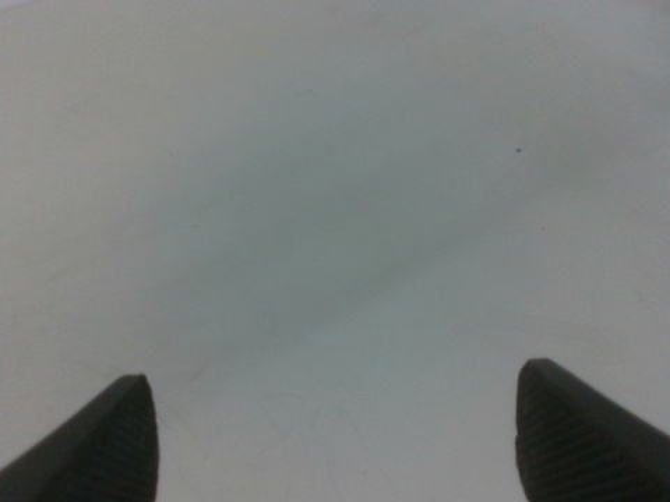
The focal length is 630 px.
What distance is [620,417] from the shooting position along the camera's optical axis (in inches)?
3.68

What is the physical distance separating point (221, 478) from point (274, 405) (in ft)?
0.146

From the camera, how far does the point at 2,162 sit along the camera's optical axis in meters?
0.435

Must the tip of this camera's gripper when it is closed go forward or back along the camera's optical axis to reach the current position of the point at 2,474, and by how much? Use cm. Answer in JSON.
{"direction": "back", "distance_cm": 3.7}

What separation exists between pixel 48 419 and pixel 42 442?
255 millimetres

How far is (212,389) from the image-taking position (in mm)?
330

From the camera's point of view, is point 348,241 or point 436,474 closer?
point 436,474

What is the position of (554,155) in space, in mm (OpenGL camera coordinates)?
(153, 67, -445)

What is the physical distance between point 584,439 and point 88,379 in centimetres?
29.3

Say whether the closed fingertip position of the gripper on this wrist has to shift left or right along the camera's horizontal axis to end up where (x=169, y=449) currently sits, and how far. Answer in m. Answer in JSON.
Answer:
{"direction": "left", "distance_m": 0.083}

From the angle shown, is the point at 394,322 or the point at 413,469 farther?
the point at 394,322

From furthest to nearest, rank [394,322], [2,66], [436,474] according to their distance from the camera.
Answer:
1. [2,66]
2. [394,322]
3. [436,474]

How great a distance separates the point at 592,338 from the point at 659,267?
0.073m

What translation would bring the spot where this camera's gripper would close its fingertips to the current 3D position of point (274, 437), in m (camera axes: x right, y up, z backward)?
(-0.032, -0.062, -0.195)

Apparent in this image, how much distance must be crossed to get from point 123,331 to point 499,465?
21.0cm

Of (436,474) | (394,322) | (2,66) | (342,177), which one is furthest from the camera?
(2,66)

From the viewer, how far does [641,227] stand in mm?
404

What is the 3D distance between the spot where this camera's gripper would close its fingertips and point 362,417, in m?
0.210

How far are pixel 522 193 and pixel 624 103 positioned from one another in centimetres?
13.3

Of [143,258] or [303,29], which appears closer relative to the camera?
[143,258]

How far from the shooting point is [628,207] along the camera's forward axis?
415 mm

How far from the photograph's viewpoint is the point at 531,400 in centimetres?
11.2

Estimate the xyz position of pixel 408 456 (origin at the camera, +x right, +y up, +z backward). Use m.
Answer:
(0.036, -0.100, -0.310)

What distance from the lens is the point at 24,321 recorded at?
0.353m

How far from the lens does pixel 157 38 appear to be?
53.5 centimetres

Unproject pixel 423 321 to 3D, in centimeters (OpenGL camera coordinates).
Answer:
(5.0, -4.0, -35.9)

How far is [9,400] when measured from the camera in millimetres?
323
